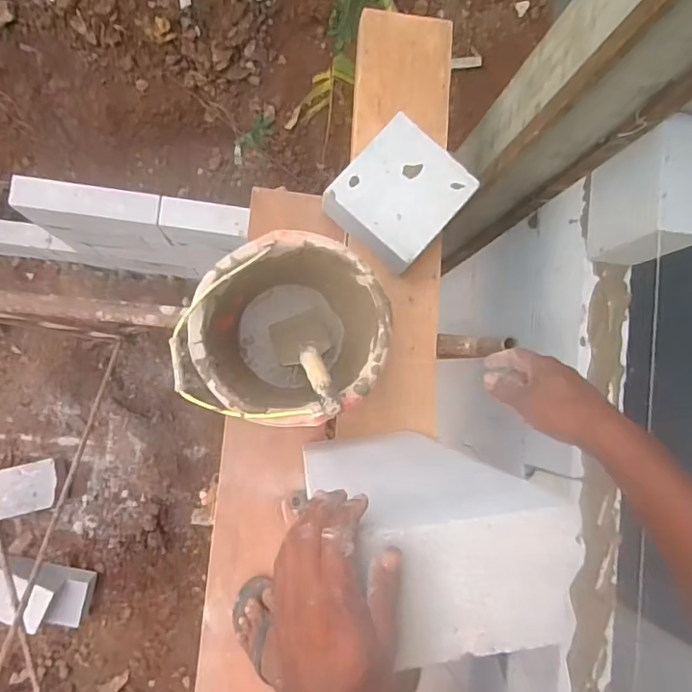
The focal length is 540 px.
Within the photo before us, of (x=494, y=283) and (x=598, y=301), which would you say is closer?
(x=598, y=301)

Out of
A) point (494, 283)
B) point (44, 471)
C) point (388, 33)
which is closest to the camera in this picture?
point (388, 33)

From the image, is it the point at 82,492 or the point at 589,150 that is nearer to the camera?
the point at 589,150

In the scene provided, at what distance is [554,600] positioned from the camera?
39.7 cm

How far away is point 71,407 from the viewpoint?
2.652m

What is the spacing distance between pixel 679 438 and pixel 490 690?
88.3 cm

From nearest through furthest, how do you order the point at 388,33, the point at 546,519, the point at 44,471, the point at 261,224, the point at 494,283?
1. the point at 546,519
2. the point at 261,224
3. the point at 388,33
4. the point at 494,283
5. the point at 44,471

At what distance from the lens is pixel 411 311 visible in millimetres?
1045

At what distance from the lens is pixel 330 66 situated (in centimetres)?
264.8

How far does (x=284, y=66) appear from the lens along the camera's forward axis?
2.619m

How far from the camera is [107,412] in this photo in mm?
2626

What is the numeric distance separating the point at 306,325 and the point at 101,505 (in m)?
2.124

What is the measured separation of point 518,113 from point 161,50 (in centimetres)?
203.9

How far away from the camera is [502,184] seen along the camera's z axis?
48.53 inches

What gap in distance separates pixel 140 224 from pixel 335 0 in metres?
1.423

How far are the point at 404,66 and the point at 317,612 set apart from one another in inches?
42.64

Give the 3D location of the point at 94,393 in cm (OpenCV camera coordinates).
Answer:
(-125.8, 23.9, 270.4)

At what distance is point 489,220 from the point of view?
1460mm

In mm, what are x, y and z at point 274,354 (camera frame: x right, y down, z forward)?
(-131, 15, 986)

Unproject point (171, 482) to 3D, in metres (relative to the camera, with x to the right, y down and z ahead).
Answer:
(-0.868, 0.677, 2.678)

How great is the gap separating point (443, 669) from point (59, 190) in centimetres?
195.7

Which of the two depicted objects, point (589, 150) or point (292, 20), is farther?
point (292, 20)

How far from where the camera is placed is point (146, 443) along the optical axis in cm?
260.4
